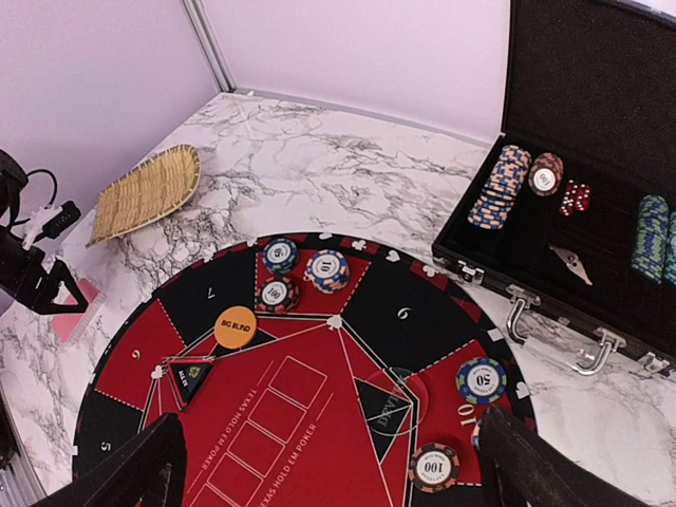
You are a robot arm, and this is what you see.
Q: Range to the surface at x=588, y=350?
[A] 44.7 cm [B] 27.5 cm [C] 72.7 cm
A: B
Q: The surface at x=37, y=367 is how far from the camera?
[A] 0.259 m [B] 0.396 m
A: B
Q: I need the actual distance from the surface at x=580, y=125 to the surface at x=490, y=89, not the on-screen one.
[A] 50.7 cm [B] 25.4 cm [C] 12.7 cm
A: C
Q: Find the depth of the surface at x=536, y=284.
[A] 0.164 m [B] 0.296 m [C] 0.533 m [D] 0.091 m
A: B
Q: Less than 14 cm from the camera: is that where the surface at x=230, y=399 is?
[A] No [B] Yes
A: A
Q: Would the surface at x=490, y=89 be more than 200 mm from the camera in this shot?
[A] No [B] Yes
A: B
